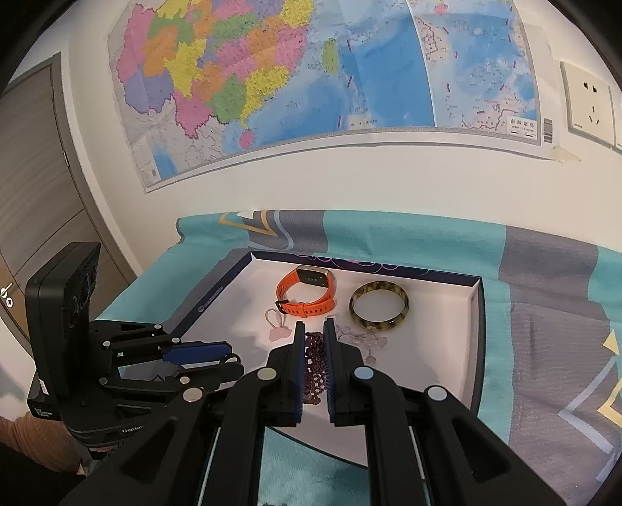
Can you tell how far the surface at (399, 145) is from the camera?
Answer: 24 cm
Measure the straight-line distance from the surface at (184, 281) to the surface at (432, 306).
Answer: 38 cm
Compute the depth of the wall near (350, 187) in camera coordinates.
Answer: 31 cm
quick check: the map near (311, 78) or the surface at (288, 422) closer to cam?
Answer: the surface at (288, 422)
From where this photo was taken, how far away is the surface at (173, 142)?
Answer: 41 cm
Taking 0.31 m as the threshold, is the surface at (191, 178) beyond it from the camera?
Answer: yes
